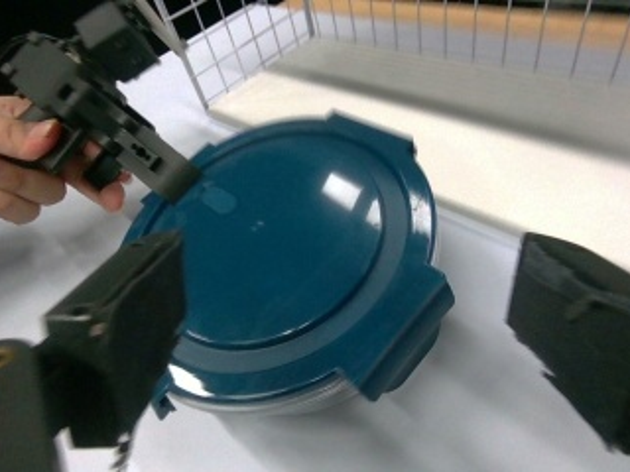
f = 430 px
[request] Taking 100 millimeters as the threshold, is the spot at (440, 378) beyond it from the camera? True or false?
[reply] true
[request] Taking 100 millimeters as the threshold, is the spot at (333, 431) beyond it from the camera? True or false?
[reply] true
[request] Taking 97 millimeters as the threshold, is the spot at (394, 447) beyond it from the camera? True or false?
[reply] true
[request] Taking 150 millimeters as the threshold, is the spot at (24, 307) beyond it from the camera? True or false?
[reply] true
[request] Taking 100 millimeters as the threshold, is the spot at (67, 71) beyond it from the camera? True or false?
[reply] true
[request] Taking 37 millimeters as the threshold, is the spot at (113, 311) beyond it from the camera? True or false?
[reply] true
